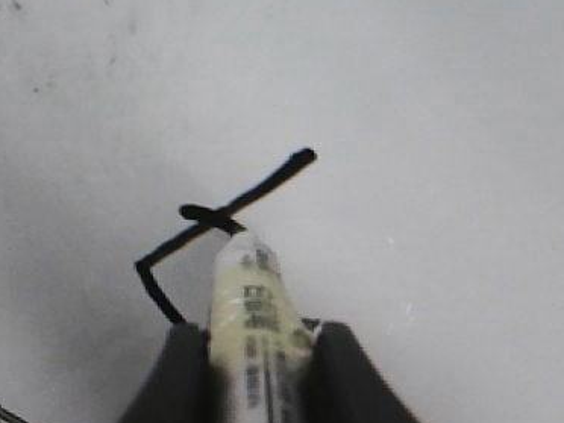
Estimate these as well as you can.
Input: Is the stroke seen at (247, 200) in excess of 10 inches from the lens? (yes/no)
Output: No.
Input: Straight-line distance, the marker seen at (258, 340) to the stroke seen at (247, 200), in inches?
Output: 3.9 inches.
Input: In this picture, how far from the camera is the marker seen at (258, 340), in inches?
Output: 4.0 inches.
